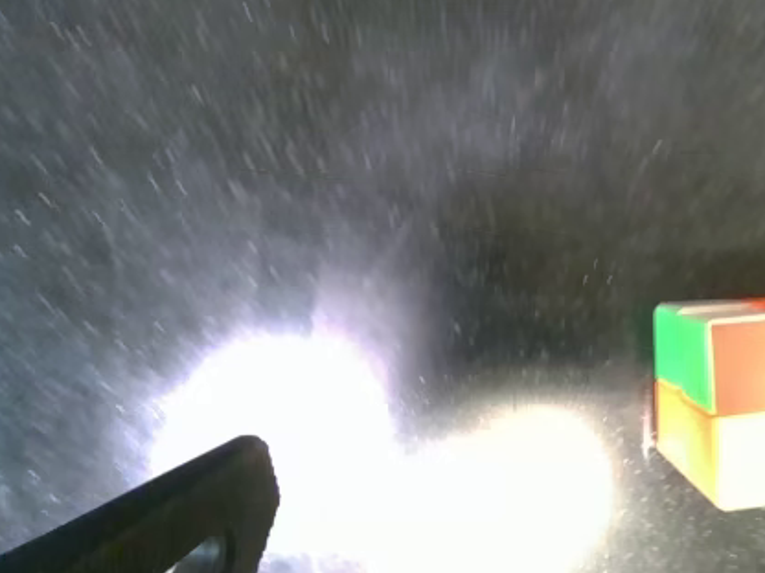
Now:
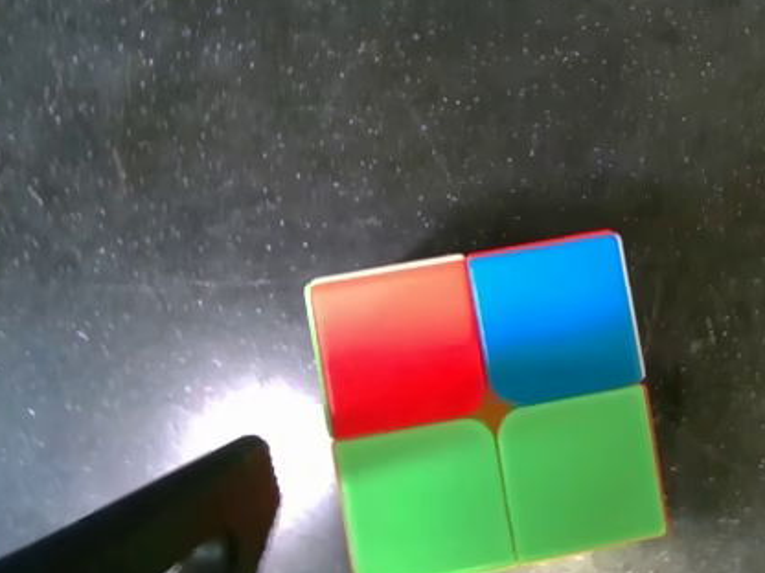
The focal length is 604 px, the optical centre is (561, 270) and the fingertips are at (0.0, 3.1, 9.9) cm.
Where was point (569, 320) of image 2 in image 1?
out of view
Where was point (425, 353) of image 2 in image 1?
out of view
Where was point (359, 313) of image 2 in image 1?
[735, 342]
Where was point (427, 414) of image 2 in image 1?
out of view
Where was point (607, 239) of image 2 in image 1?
out of view
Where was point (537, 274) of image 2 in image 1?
out of view
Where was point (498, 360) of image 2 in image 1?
out of view
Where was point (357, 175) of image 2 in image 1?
[648, 234]
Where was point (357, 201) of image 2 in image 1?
[648, 251]
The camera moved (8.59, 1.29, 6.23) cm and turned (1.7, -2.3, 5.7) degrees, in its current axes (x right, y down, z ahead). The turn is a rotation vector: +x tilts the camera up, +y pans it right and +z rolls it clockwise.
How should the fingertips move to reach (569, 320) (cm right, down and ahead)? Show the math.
In image 1: out of view, so can't triangulate
Depth ≈ 9.7 cm
Right of the camera = (x − centre x) × depth ÷ focal length = (569 − 561) × 9.7 ÷ 604 = 0.1 cm
Down from the camera = (y − centre y) × depth ÷ focal length = (320 − 270) × 9.7 ÷ 604 = 0.8 cm
Offset = (right, down, depth) − fingertips = (0.1, 0.8, 9.7) − (0.0, 3.1, 9.9) = (0.1, -2.3, -0.2) cm
Would closing now pinch that exact spot? no
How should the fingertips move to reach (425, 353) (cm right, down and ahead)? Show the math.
In image 1: out of view, so can't triangulate
Depth ≈ 9.6 cm
Right of the camera = (x − centre x) × depth ÷ focal length = (425 − 561) × 9.6 ÷ 604 = -2.2 cm
Down from the camera = (y − centre y) × depth ÷ focal length = (353 − 270) × 9.6 ÷ 604 = 1.3 cm
Offset = (right, down, depth) − fingertips = (-2.2, 1.3, 9.6) − (0.0, 3.1, 9.9) = (-2.2, -1.8, -0.3) cm
Would closing now pinch that exact spot? maybe
